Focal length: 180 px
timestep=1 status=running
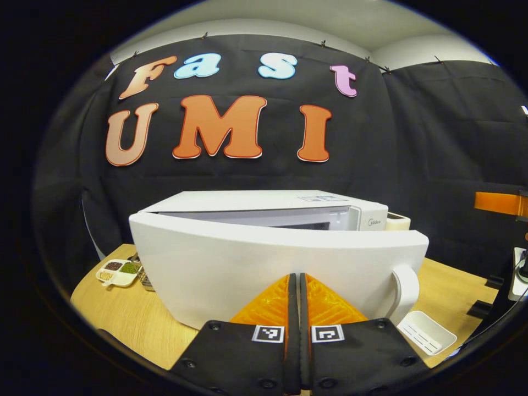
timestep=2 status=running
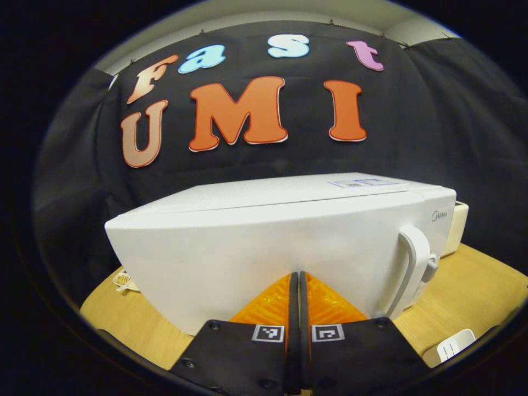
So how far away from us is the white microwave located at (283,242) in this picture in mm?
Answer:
130 mm
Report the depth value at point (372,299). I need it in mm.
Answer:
146 mm
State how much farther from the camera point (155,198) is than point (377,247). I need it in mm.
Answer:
530 mm
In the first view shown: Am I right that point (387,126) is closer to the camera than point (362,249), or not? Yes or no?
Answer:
no
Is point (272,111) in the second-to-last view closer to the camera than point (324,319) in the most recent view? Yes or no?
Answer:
no
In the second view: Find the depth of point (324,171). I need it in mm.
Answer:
603 mm
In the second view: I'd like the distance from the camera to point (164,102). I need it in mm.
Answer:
558 mm
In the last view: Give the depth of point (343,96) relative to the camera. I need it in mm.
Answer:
537 mm
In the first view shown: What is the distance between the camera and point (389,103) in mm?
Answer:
779 mm
